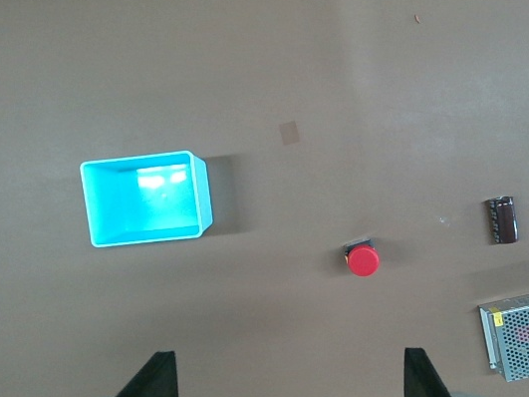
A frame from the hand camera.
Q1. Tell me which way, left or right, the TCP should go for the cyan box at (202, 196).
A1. left

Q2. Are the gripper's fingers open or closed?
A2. They are open.

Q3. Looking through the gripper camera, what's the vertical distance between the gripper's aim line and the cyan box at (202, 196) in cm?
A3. up by 5.4

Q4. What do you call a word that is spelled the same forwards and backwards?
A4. A word that reads the same in both directions is called a palindrome.

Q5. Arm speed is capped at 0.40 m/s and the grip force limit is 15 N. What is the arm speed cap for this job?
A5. 0.40 m/s

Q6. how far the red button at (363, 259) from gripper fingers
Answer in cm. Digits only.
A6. 32.0

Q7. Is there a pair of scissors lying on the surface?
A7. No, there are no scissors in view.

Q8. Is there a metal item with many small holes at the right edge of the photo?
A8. Yes, a metal item with a perforated surface is partly in view there.

